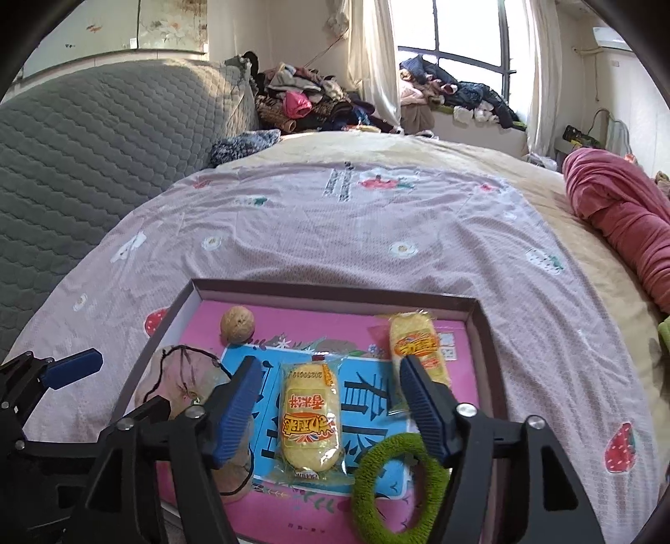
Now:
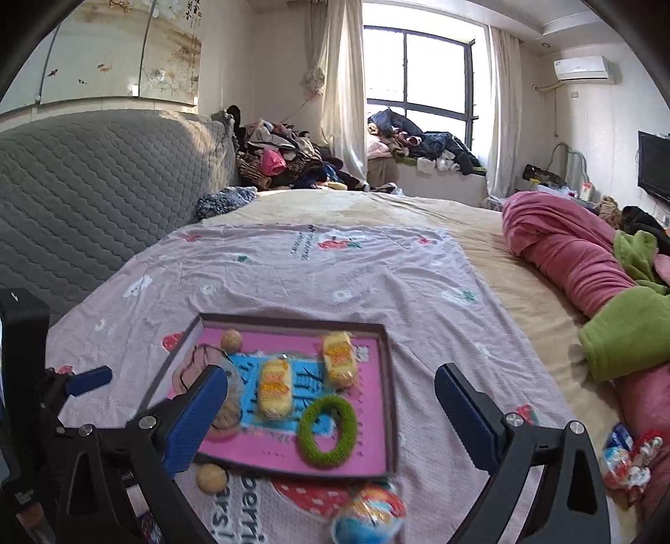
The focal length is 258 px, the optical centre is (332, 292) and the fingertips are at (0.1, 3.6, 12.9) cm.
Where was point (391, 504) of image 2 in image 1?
out of view
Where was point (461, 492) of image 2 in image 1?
out of view
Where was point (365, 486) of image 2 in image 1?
out of view
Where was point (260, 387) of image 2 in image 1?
[284, 408]
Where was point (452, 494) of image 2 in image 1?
out of view
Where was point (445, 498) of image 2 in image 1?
out of view
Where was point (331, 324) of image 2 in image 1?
[397, 296]
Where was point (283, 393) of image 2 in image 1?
[324, 420]
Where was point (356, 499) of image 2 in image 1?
out of view
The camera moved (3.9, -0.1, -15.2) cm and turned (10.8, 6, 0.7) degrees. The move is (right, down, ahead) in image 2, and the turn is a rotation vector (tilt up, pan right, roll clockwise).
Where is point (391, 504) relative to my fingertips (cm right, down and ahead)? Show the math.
Match in image 1: out of view, so can't triangulate
Estimated depth ~ 15.6 cm
Right of the camera ~ 4.9 cm
Down from the camera ~ 17.6 cm
Offset = (right, down, depth) - fingertips = (4.9, 17.6, 15.6) - (0.1, 3.6, 12.9) = (4.8, 14.0, 2.7) cm
Between the fingers? no
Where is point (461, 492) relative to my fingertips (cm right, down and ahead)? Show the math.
Match in image 1: out of view, so can't triangulate
Estimated depth ~ 17.8 cm
Right of the camera ~ 13.1 cm
Down from the camera ~ 20.5 cm
Offset = (right, down, depth) - fingertips = (13.1, 20.5, 17.8) - (0.1, 3.6, 12.9) = (13.0, 16.9, 4.9) cm
Between the fingers? no
